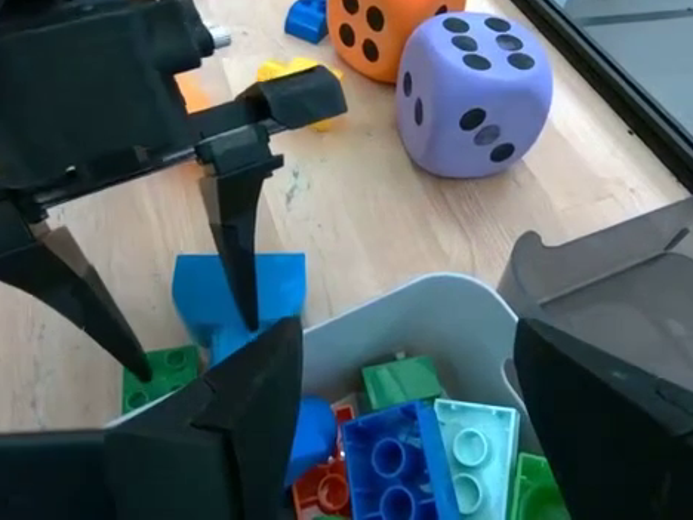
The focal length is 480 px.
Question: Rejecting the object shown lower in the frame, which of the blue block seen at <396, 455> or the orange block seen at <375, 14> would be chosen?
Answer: the orange block

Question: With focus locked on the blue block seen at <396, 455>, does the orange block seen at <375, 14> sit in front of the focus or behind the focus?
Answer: behind the focus

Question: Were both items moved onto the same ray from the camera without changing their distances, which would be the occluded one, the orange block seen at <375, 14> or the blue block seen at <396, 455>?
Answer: the orange block

